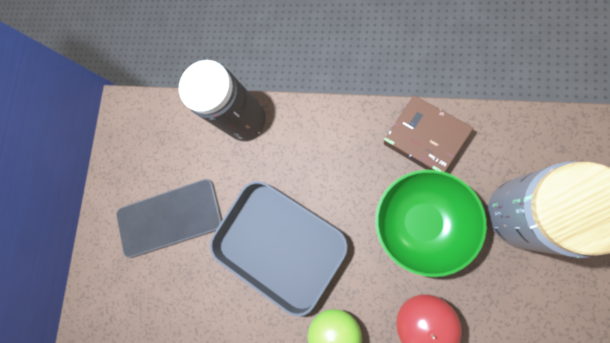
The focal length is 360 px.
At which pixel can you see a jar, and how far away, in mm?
(221, 100), 399 mm

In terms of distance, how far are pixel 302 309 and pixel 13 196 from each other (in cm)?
39.9

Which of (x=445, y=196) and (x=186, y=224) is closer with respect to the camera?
(x=445, y=196)

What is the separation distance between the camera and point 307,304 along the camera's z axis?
0.482 meters

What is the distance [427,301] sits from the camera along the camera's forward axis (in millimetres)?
413

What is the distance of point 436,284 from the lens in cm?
45.9

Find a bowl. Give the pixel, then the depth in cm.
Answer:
(430,223), 46.7 cm

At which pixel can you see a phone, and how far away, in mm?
(169, 218), 531 mm

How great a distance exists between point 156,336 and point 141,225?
0.159 meters

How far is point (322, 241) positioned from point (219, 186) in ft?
0.563

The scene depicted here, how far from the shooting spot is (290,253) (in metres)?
0.496

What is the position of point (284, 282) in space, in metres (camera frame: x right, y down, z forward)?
(-0.028, 0.151, 0.492)

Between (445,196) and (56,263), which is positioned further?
(56,263)

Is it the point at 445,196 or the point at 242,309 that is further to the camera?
the point at 242,309

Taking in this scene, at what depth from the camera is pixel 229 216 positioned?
0.499 metres

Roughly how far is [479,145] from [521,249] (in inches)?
5.43

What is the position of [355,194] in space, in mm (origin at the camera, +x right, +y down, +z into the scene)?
(69, 31, 495)

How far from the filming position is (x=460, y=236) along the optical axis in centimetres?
44.7

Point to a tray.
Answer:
(279, 248)

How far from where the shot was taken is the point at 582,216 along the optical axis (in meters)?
0.317

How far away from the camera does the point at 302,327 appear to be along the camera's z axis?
48.1cm
